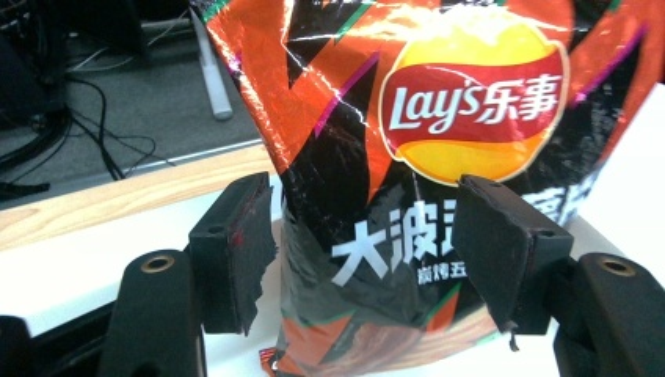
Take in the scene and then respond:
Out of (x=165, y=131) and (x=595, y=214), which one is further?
(x=165, y=131)

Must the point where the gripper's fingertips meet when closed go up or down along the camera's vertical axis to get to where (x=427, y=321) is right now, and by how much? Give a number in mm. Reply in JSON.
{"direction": "down", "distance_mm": 50}

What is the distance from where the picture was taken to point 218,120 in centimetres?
135.7

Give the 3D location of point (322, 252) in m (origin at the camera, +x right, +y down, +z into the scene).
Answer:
(-0.004, 0.024, 0.127)

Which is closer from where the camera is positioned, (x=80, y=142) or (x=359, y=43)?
(x=359, y=43)

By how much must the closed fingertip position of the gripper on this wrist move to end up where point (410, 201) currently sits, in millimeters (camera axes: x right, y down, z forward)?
(18, -3, 9)

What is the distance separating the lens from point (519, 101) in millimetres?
132

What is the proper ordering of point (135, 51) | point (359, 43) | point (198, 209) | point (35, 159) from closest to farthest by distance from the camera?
1. point (359, 43)
2. point (198, 209)
3. point (35, 159)
4. point (135, 51)

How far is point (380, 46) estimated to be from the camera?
116mm

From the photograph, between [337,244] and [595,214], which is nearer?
[337,244]

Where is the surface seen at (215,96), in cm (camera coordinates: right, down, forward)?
(-47.3, -37.3, 137.3)

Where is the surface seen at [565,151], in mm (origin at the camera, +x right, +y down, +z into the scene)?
(99, -16, 143)

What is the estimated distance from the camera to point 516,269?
75mm

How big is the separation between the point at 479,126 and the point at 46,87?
5.414ft

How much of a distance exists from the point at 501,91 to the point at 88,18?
1827mm

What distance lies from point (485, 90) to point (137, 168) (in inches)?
50.29

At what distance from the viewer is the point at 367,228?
0.129m

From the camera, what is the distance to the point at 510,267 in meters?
0.078

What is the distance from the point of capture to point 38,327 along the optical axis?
0.208 meters

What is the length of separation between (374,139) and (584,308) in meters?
0.080

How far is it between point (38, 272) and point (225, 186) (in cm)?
13.7

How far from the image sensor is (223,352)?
0.198 meters

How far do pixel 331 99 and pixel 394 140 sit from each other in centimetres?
2.8

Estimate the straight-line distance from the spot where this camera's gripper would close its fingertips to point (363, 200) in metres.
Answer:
0.014

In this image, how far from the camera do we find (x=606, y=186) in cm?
31.1

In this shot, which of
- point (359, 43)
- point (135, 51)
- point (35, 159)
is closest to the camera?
point (359, 43)

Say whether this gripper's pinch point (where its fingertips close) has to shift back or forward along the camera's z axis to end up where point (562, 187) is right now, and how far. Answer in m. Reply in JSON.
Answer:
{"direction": "forward", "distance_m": 0.029}
